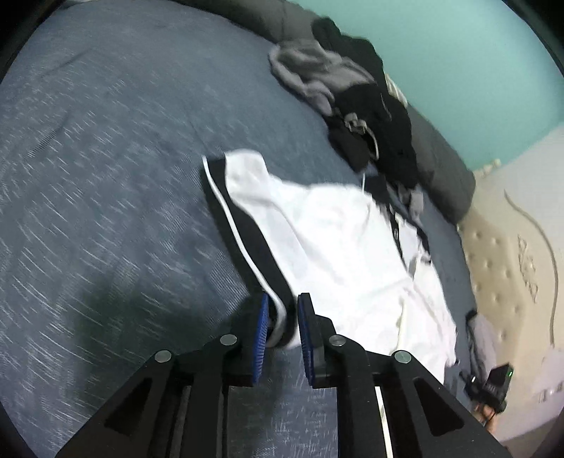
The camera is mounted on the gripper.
### how far away is the woven blue-grey bedspread at pixel (106, 211) from the camera in this shot
Roughly is fine. Say it as you would aloud.
ten centimetres

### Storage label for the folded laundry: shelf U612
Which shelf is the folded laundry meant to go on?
Shelf U612

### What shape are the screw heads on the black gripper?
Round

### distance camera the point at pixel (344, 247)
Roughly is fine. Say it as you would aloud.
twenty-two centimetres

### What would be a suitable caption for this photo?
A black gripper reaches towards a white garment with a black stripe on a bed.

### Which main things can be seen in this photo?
A bed with a blue-grey cover, a white garment with a black stripe, a pile of dark and grey clothes, a cream headboard and black gripper jaws.

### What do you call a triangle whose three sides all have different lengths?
It is called a scalene triangle.

